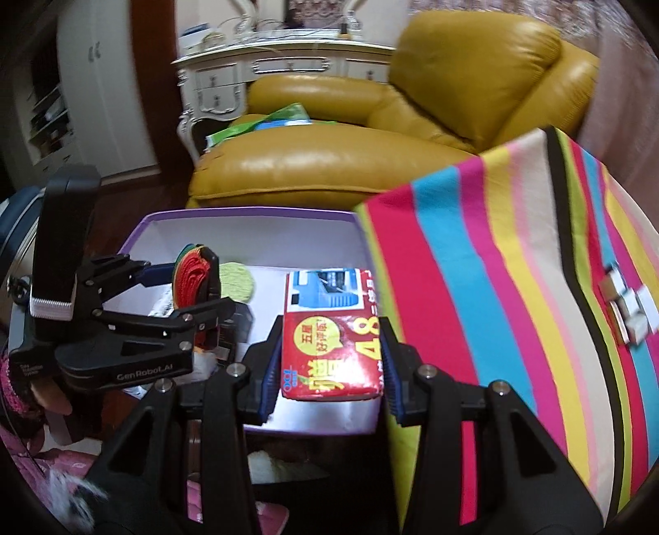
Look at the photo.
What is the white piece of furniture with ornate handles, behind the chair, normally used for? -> It is used for storing things in its drawers and setting things on top.
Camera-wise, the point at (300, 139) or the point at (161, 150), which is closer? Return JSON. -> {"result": "point at (300, 139)"}
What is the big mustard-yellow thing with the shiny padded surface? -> It is a padded armchair that looks like leather.
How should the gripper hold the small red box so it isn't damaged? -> Grip its sides gently, without crushing it.
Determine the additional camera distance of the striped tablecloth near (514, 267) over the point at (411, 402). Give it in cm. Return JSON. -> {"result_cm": 19.5}
